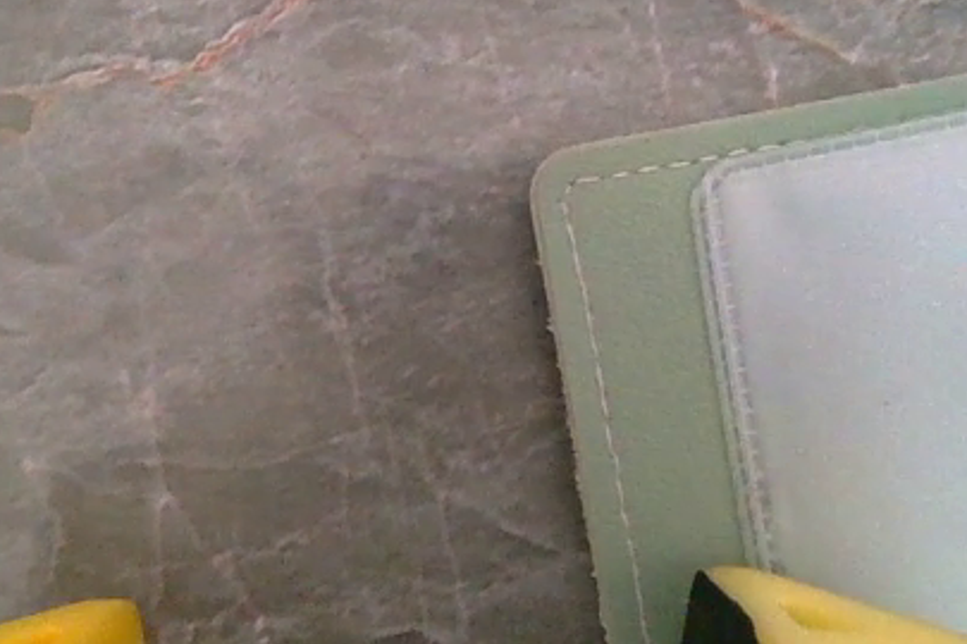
Query: How much should the end effector move right or left, up or down, and forward or back to get to the sage-green card holder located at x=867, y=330? Round it. Tell me briefly.
Result: About 5cm to the right, 2cm up and 2cm forward.
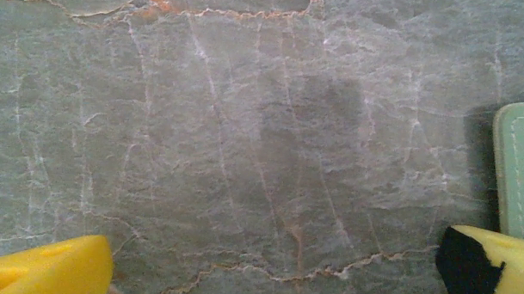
Query: How much should the end effector move right or left, up or down, and forward or back to get to the green wallet? Round it. Tell me briefly.
Result: About 7cm to the right, 3cm up and 1cm forward.
